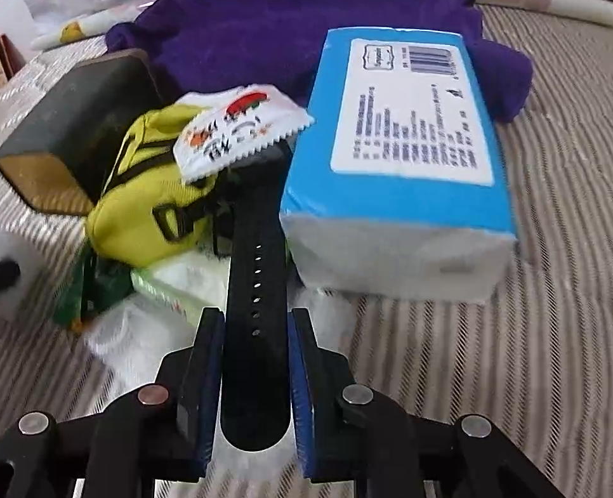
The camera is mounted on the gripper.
Prompt: Would the point at (402, 94) be farther from the viewpoint than the perforated black strap at (257, 296)? Yes or no?
Response: Yes.

Prompt: depth of the blue tissue pack at (406, 143)
Response: 0.150 meters.

Prompt: Is the point at (110, 379) nearer than 0.3 meters to the camera or not? Yes or no?
Response: Yes.

Prompt: What depth does the camera see the point at (308, 397) at?
Response: 0.082 meters.

Prompt: I'd like to know the distance between the point at (430, 391) and the perforated black strap at (257, 296).
Response: 0.085 meters.

Prompt: is the point at (458, 126) closer than 0.2 meters to the camera
Yes or no?
Response: Yes.

Prompt: Depth to the point at (430, 391), please.
Response: 0.152 meters.

